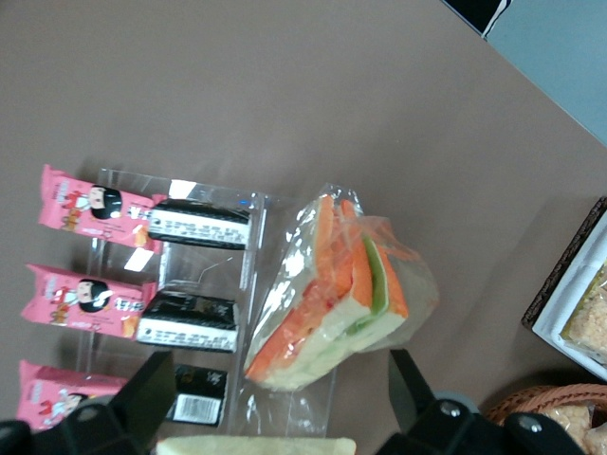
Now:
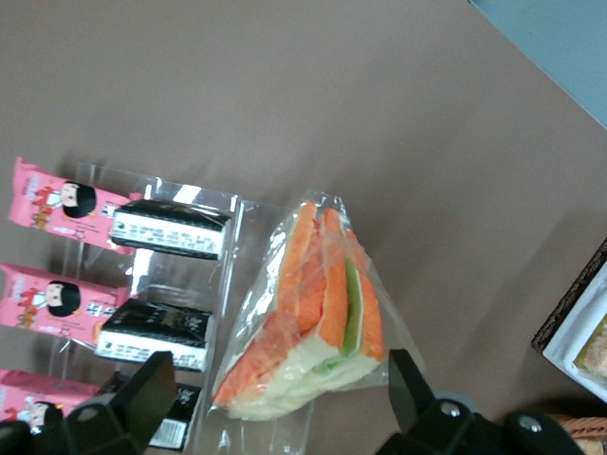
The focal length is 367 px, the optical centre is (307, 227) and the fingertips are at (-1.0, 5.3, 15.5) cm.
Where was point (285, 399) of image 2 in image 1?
[315, 364]
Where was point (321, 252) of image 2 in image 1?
[343, 235]
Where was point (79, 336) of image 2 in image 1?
[108, 329]
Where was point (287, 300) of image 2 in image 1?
[324, 270]
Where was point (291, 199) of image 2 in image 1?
[300, 195]
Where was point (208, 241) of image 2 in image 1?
[236, 233]
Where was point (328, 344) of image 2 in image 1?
[361, 304]
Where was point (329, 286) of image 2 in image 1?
[355, 261]
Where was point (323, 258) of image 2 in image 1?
[346, 239]
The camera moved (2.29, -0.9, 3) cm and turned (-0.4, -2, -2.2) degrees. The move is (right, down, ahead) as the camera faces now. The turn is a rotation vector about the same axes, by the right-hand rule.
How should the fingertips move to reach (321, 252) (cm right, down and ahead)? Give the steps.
In image 1: (343, 235)
Lens distortion: small
Without the rotation = (343, 235) rotated by (0.4, 2, 2.2) degrees = (356, 234)
Parallax in x = 356 - 321 = 35 px
Pixels from centre = 356 - 307 = 49 px
Depth = (focal length * move right - pixels from centre * move ahead) / parallax = (367 * 2.29 - 49 * 3) / 35 = (840.43 - 147) / 35 = 693.43 / 35 = 19.8 cm
Right of the camera = (x - centre x) * depth / focal length = (321 - 307) * 19.8 / 367 = 0.8 cm
Down from the camera = (y - centre y) * depth / focal length = (252 - 227) * 19.8 / 367 = 1.3 cm
From the fingertips = (right, down, depth) - fingertips = (0.8, 1.3, 19.8) - (-1.0, 5.3, 15.5) = (1.8, -4.0, 4.3) cm
Between the fingers? no
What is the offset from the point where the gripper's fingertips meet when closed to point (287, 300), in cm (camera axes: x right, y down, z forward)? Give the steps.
In image 1: (324, 270)
Lens distortion: small
Without the rotation = (324, 270) rotated by (0.4, 2, 2.2) degrees = (335, 268)
Parallax in x = 335 - 287 = 48 px
Pixels from centre = 335 - 307 = 28 px
Depth = (focal length * move right - pixels from centre * move ahead) / parallax = (367 * 2.29 - 28 * 3) / 48 = (840.43 - 84) / 48 = 756.43 / 48 = 15.8 cm
Right of the camera = (x - centre x) * depth / focal length = (287 - 307) * 15.8 / 367 = -0.9 cm
Down from the camera = (y - centre y) * depth / focal length = (300 - 227) * 15.8 / 367 = 3.1 cm
From the fingertips = (right, down, depth) - fingertips = (-0.9, 3.1, 15.8) - (-1.0, 5.3, 15.5) = (0.1, -2.2, 0.3) cm
Between the fingers? no
